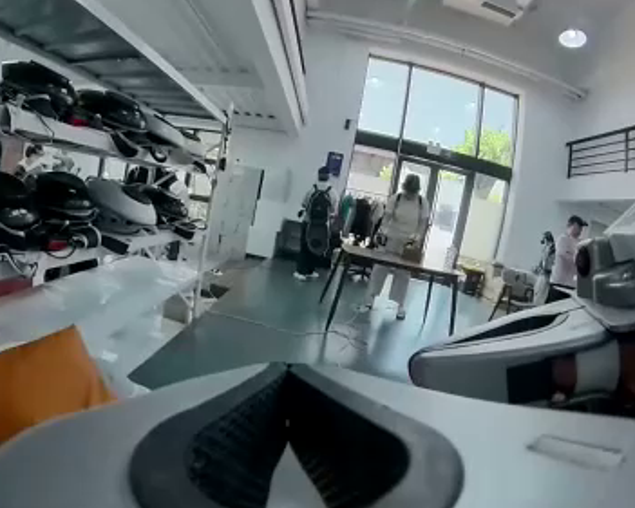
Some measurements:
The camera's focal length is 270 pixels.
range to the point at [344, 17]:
382.0 centimetres
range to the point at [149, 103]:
153.6 centimetres
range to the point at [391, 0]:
372.2 centimetres
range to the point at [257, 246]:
468.7 centimetres
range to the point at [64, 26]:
54.7 centimetres
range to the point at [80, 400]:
51.8 centimetres
